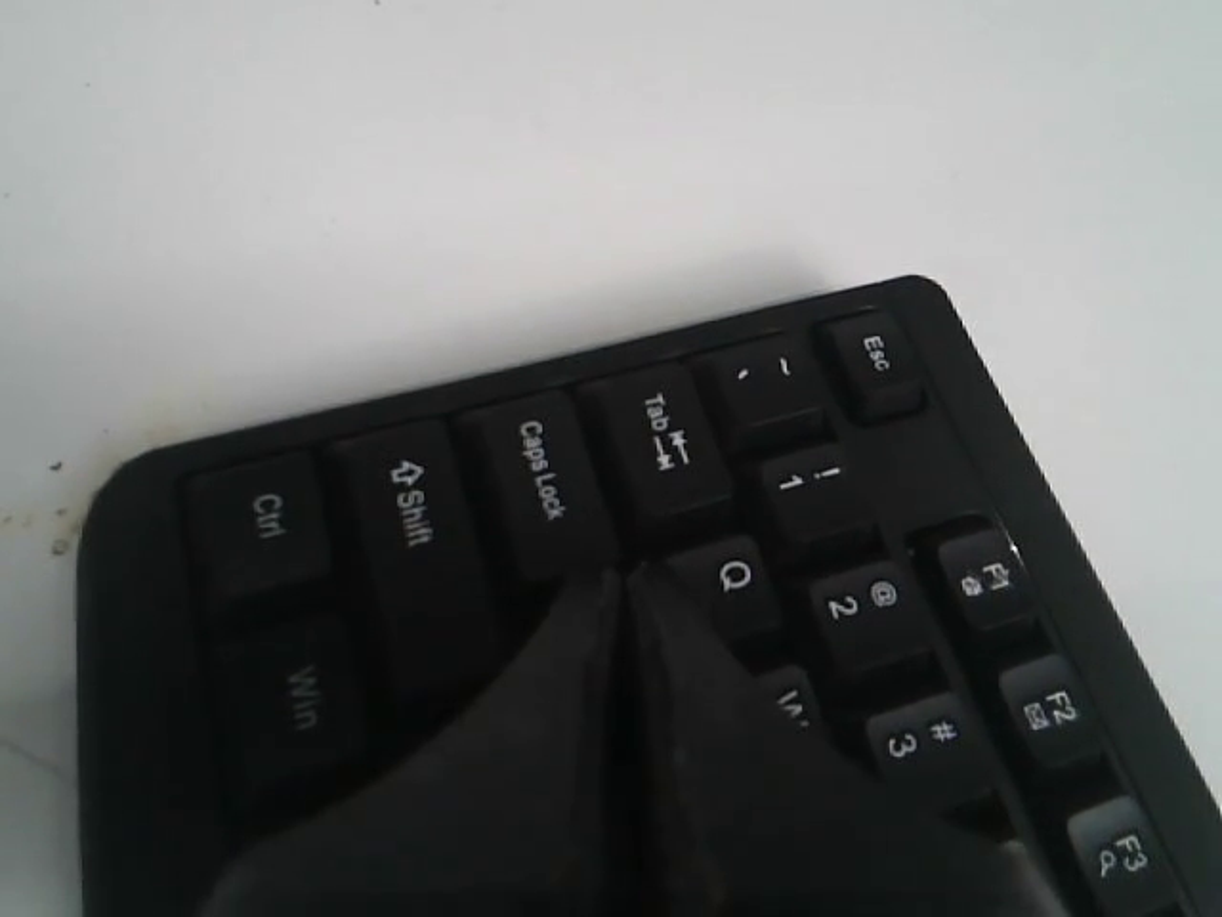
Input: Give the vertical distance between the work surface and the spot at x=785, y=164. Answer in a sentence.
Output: Relative to the work surface, the height of the spot at x=785, y=164 is 0.0 cm.
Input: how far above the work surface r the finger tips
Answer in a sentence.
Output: To bring its tips level with the work surface, the hand must descend 2.6 cm.
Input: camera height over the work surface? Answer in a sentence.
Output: The lens's height over the work surface is 14.7 cm.
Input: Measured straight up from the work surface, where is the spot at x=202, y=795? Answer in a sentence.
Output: The spot at x=202, y=795 is 1.7 cm above the work surface.
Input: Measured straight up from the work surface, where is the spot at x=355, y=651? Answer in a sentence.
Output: The spot at x=355, y=651 is 1.9 cm above the work surface.
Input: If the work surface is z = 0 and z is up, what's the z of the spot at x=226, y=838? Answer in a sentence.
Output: Measured up from the work surface, the spot at x=226, y=838 is at 1.7 cm.
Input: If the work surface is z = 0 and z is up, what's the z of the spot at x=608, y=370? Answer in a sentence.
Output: The spot at x=608, y=370 is 1.8 cm above the work surface.
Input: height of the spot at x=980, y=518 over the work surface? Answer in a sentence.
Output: The spot at x=980, y=518 is 2.1 cm above the work surface.
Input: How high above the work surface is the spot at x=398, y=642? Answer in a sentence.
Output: Relative to the work surface, the height of the spot at x=398, y=642 is 2.1 cm.
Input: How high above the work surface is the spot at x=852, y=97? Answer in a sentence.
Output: The spot at x=852, y=97 is 0.0 cm above the work surface.
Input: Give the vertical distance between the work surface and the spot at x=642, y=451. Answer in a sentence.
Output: Measured up from the work surface, the spot at x=642, y=451 is at 2.2 cm.
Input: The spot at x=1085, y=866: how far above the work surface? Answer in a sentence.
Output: The spot at x=1085, y=866 is 2.4 cm above the work surface.
